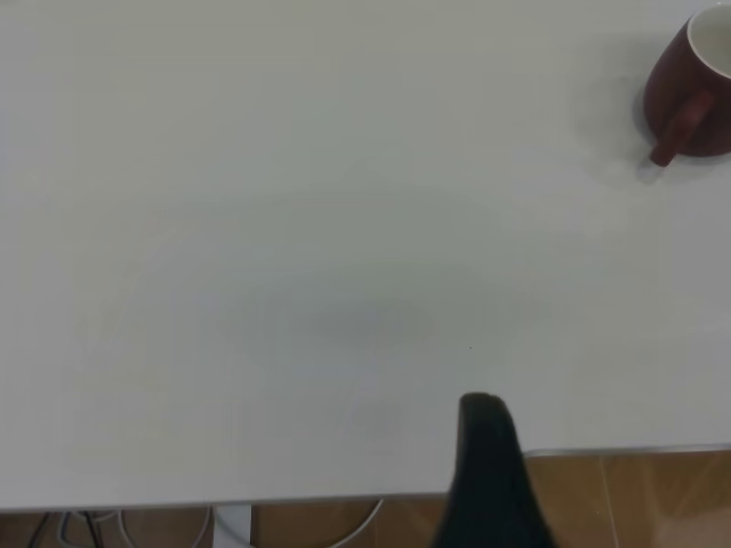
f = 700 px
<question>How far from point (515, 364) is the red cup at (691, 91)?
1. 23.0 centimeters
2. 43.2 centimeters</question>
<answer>1.</answer>
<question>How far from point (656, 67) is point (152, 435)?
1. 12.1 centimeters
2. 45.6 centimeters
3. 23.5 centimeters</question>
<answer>2.</answer>
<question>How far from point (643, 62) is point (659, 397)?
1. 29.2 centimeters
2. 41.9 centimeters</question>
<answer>1.</answer>
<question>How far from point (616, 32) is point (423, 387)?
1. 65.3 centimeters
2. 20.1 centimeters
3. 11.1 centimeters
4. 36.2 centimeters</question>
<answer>4.</answer>
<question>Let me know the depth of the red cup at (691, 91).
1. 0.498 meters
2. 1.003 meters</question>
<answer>1.</answer>
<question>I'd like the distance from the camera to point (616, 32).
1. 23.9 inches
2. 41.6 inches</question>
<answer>1.</answer>
